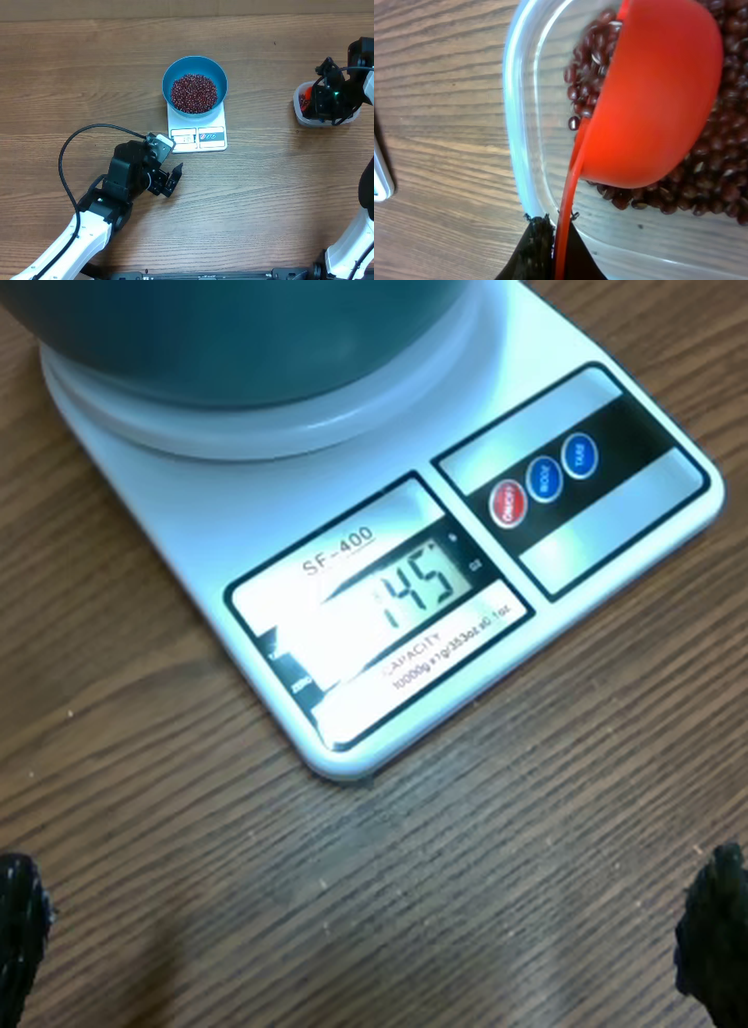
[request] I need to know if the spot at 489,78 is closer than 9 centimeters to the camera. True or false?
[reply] False
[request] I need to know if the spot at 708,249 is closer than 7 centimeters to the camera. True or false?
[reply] False
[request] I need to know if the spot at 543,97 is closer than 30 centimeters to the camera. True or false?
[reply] True
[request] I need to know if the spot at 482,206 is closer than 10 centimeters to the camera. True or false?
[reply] False
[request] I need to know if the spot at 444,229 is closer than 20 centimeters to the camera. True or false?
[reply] False
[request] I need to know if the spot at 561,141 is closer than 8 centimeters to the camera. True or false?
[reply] False
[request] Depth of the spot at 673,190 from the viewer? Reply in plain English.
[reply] Roughly 11.5 centimeters from the viewpoint.
